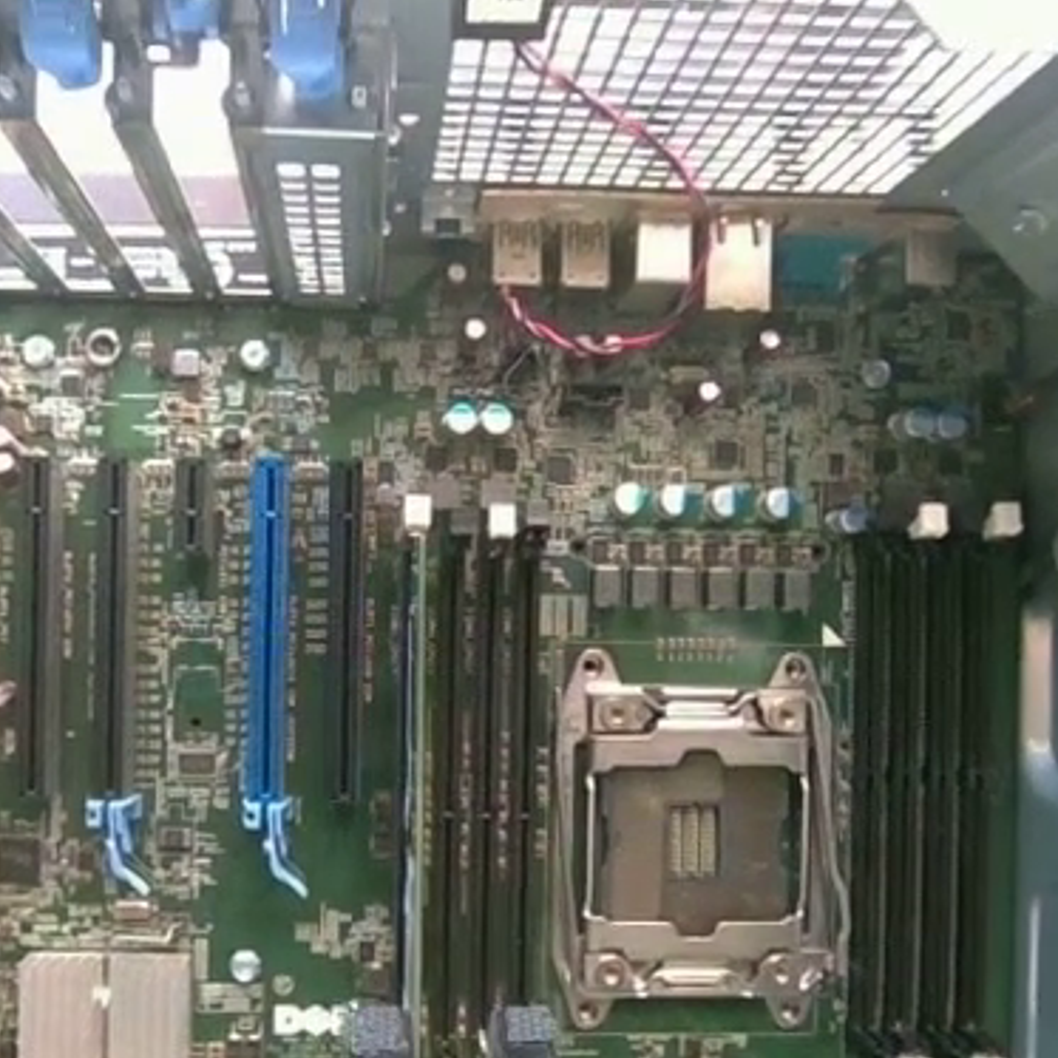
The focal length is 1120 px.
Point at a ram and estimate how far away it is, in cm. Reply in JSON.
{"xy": [415, 761], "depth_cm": 29.9}
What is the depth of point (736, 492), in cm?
30.7
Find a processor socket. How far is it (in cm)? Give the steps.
Location: (690, 832)
Opposite edges: (694, 687), (694, 997)
Size in the image = 997 - 687 = 310 px
Physical size ≈ 8.5 cm
Depth = focal length · physical size / size in the image = 1120 · 8.5 / 310 = 30.7 cm
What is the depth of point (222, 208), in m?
0.238
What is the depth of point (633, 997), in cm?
30.5
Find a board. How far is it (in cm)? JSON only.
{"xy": [197, 702], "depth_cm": 30.6}
